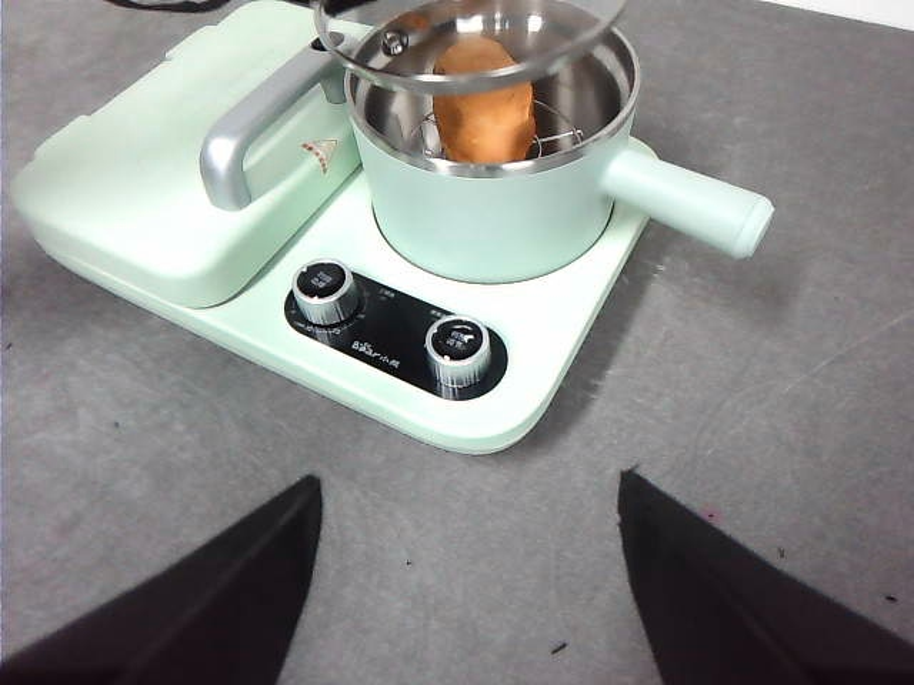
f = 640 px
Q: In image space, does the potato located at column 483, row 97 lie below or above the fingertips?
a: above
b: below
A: a: above
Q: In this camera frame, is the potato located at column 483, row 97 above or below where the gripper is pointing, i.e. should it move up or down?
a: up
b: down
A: a: up
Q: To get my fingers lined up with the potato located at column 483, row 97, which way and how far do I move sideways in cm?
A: 0.7 centimetres to the right
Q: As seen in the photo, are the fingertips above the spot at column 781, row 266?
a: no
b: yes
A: a: no
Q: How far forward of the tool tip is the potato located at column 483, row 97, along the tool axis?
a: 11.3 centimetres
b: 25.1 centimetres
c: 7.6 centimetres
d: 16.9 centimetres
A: b: 25.1 centimetres
